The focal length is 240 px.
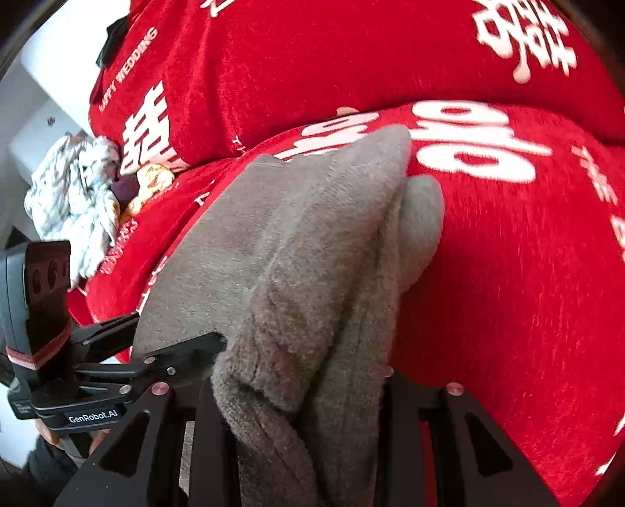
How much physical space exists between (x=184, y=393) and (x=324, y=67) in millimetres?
397

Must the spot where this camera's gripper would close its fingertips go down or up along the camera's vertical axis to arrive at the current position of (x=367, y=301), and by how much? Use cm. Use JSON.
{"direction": "up", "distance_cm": 2.3}

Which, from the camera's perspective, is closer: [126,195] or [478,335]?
[478,335]

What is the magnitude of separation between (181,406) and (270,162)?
245 mm

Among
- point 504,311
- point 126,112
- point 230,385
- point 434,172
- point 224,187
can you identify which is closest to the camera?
point 230,385

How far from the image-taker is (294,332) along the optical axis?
0.077 metres

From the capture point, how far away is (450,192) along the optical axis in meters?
0.154

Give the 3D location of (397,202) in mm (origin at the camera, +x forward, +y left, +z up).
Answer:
(112, -46, 32)

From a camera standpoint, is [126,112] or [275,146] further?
[126,112]

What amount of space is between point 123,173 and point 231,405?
2.925 feet

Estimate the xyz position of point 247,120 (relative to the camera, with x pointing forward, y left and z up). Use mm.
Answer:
(398, 115, 284)

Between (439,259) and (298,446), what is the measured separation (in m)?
0.126

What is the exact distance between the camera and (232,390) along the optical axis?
0.067 m

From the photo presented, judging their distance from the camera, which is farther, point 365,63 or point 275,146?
point 275,146

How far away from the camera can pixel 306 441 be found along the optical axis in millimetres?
67

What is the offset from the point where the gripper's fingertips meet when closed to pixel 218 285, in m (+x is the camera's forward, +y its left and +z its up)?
(0.015, 0.056, 0.024)

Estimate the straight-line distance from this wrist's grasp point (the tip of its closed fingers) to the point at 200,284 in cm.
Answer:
7.8

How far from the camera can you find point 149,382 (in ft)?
0.309

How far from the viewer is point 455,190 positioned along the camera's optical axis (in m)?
0.153

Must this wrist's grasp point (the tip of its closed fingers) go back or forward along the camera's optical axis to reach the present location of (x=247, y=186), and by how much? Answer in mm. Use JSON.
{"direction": "forward", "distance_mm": 90}

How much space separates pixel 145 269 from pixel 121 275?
12.3 centimetres

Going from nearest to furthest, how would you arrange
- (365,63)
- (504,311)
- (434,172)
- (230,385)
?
(230,385), (504,311), (434,172), (365,63)

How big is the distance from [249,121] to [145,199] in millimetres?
471

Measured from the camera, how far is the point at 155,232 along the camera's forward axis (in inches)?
17.17

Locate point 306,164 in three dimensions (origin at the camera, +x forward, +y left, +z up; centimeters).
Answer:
(20.4, 0.0, 9.1)

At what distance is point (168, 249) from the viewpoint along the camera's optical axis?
0.385 meters

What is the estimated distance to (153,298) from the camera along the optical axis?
0.150m
